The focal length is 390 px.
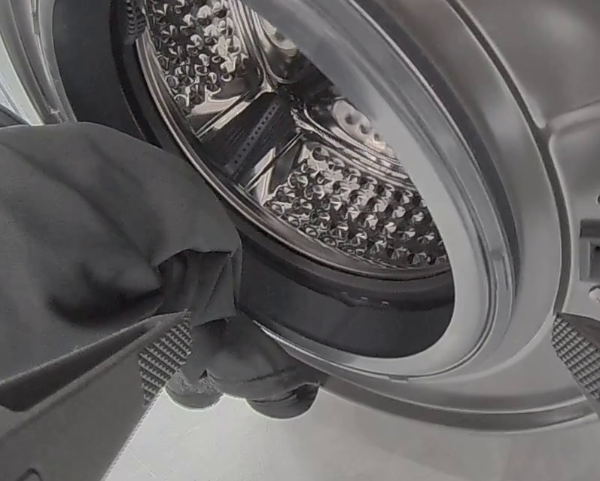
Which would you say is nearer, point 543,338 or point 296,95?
point 543,338

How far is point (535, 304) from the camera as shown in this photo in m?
0.127

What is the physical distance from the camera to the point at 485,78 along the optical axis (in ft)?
0.252

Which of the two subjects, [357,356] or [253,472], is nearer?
[357,356]

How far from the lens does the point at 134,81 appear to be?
30.3 cm

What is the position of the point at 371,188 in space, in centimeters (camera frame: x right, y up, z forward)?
(8.0, 5.7, 43.8)

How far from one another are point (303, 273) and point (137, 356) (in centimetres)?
27.8

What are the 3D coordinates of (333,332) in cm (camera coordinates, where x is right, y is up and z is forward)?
(2.5, -7.2, 31.4)

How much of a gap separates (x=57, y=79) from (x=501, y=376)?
321 mm

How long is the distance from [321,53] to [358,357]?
0.231m

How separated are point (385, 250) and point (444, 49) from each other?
11.80 inches

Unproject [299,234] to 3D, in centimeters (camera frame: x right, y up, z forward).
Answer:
(-0.1, 0.5, 39.4)

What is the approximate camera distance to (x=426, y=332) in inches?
9.41

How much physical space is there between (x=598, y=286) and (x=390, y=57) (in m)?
0.095

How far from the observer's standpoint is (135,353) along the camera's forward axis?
0.090m

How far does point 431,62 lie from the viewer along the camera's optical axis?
0.081m

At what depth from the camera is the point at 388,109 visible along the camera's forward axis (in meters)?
0.095

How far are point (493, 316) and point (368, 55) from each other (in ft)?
0.366

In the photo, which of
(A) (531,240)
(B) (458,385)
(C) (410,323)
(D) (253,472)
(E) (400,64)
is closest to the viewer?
(E) (400,64)

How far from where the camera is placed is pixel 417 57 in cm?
8.2

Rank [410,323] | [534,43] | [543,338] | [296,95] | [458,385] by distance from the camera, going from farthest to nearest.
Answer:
1. [296,95]
2. [410,323]
3. [458,385]
4. [543,338]
5. [534,43]

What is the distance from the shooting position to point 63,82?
23.8 centimetres

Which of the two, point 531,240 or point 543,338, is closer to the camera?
point 531,240
